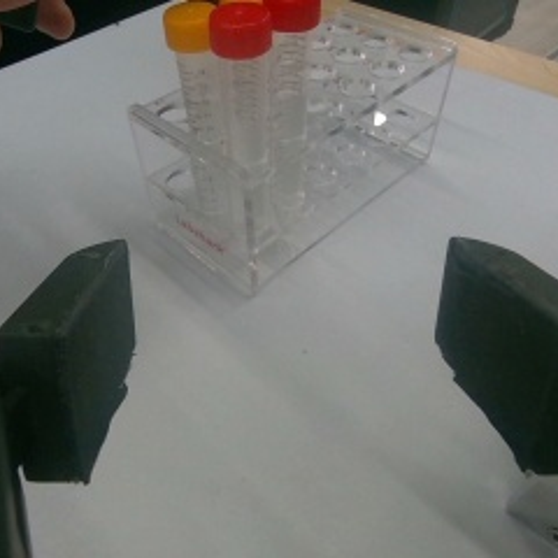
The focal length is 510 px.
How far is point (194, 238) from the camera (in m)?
0.26
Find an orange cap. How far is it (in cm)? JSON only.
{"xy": [180, 29], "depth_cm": 17.9}
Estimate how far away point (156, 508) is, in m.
0.18
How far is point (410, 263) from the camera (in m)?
0.26
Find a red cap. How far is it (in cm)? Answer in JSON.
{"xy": [245, 47], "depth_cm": 16.4}
